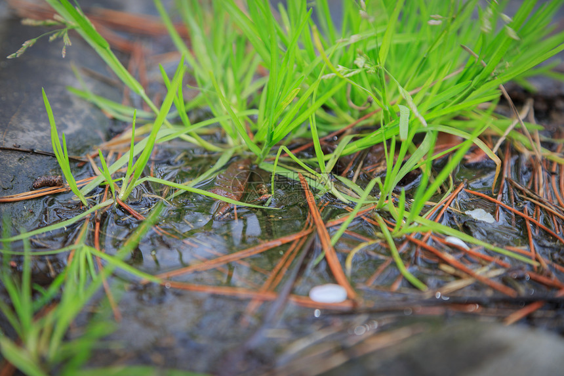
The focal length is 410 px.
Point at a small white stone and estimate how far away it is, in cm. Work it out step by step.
Position in the image: (328, 293)
Opposite edges: (309, 293), (346, 293)
Size in the image = 346 − 309 = 37 px
Physical size ≈ 1.3 cm
Distance = focal length × physical size / size in the image = 410 × 1.3 / 37 = 14.4 cm
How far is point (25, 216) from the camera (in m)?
0.177
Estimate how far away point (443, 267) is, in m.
0.158
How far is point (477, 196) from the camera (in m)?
0.197
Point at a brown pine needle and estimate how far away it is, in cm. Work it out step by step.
Position in the image: (235, 256)
Opposite edges: (157, 277), (311, 231)
Size in the image = √((311 − 157)² + (277 − 231)²) = 161 px
Physical size ≈ 6.4 cm
Distance = focal length × physical size / size in the image = 410 × 6.4 / 161 = 16.3 cm
